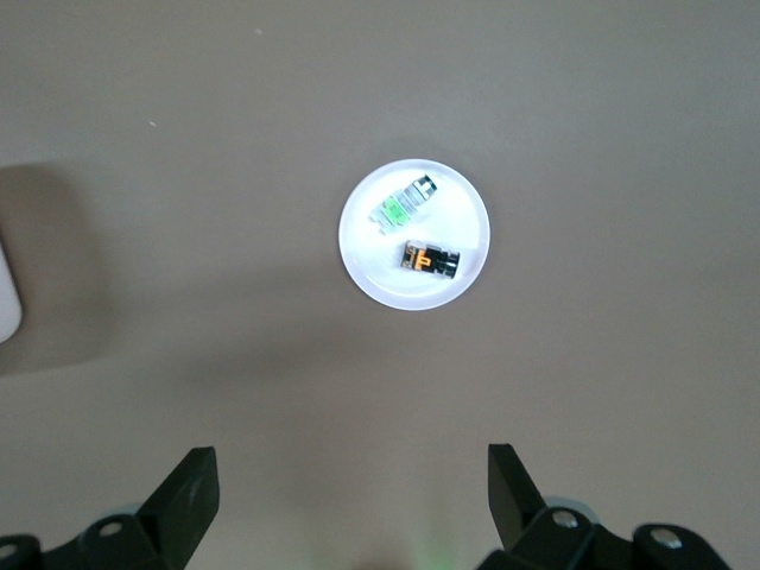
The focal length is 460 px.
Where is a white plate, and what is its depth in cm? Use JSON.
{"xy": [449, 222], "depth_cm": 57.4}
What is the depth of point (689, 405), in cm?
62.9
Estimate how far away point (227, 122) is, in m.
0.55
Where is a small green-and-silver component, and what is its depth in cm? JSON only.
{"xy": [397, 210], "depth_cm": 54.3}
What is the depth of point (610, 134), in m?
0.56
